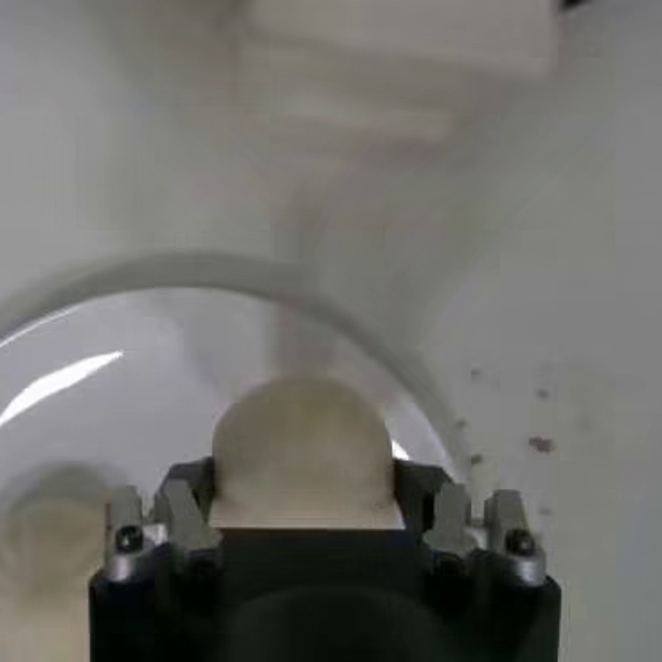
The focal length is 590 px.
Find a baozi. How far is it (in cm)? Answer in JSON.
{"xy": [301, 450], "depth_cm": 21.6}
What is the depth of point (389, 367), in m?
0.349
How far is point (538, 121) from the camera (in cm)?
36.7
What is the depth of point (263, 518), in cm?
21.0
